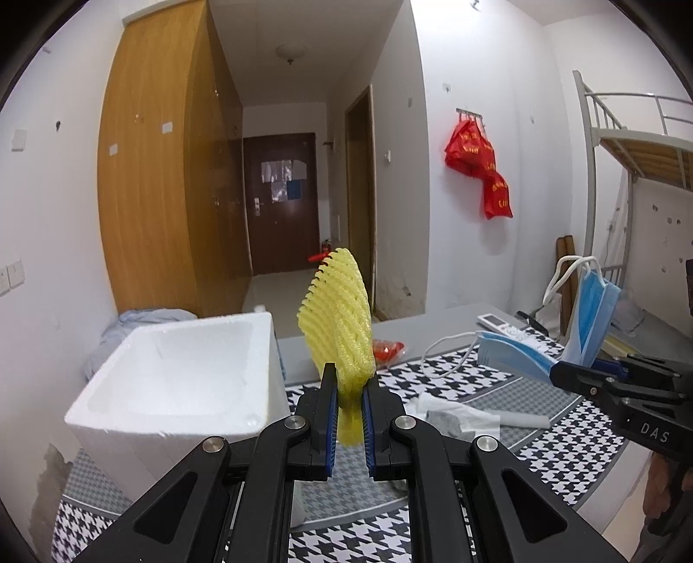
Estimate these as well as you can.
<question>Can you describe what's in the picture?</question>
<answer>Black gripper jaws hold something yellow over a black-and-white patterned cloth, with an open white box to the left, a wooden cabinet and a dark door behind, and a bunk bed frame to the right.</answer>
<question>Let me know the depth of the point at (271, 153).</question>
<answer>The estimated depth of the point at (271, 153) from the camera is 3.21 meters.</answer>
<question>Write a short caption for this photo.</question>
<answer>A robot gripper holds a piece of yellow foam netting above a table with a houndstooth-patterned cloth.</answer>
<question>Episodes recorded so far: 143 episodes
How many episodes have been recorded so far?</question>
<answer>So far, 143 episodes have been recorded.</answer>
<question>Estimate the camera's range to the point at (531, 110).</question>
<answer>Looking through the camera, the point at (531, 110) is about 1.23 meters away.</answer>
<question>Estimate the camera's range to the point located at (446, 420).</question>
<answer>The camera sees the point located at (446, 420) at a depth of 0.30 meters.</answer>
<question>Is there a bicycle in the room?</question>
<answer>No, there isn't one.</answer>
